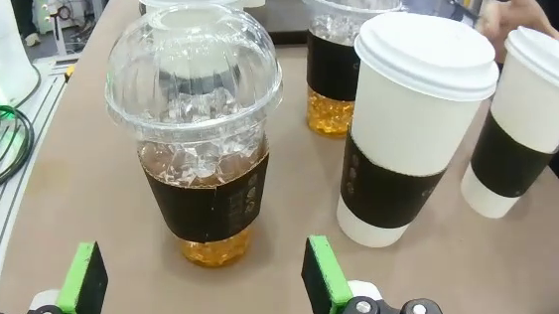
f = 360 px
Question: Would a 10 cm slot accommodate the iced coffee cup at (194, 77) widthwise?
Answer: Yep

